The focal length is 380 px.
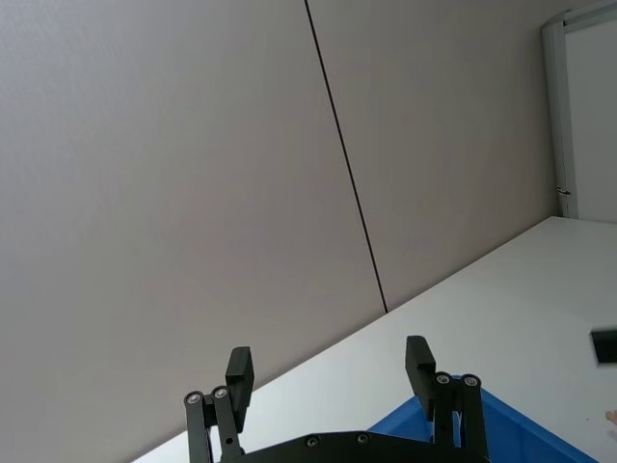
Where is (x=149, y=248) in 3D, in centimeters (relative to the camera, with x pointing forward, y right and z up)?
(44.4, -18.8, -2.6)

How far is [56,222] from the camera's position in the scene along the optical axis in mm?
399

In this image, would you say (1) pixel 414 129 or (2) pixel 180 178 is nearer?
(2) pixel 180 178

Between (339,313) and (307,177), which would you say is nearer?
(307,177)

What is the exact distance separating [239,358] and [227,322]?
348 mm

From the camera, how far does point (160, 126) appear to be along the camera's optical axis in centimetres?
43.0

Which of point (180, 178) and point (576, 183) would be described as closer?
point (180, 178)

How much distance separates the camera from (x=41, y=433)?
0.422 metres

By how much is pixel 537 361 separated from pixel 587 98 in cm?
45.8

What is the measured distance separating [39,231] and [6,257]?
1.53 inches

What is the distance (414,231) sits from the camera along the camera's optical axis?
61.8 centimetres

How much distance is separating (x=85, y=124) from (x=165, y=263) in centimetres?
17.4

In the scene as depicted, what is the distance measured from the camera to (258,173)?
1.602ft

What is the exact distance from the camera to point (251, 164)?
0.483 metres

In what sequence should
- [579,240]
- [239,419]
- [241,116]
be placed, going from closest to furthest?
1. [239,419]
2. [241,116]
3. [579,240]

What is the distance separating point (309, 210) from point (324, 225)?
0.104 feet

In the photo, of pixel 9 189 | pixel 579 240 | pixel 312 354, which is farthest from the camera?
pixel 579 240

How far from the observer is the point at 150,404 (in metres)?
0.471

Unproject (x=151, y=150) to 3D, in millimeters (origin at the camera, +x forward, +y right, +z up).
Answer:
(429, -180, 85)

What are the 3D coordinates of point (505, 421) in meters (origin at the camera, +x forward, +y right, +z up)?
(0.303, 0.157, -0.157)

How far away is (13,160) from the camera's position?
0.375 meters

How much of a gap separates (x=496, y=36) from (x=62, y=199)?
681 millimetres

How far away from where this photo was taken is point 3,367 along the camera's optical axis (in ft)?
1.301
